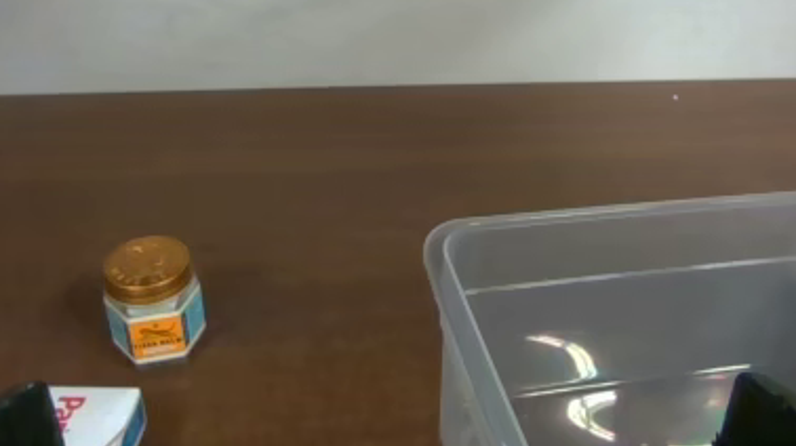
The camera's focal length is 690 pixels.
- In the approach direction, what's the distance between the fingertips and the container near (613, 306) in cm? Digits only.
= 17.0
- For alignment with the small jar near (154, 297), would you move the gripper left or right?
= left
- Along the direction of approach, how far does the small jar near (154, 297) lie ahead of the tips in cm? Digits only.
= 17.8
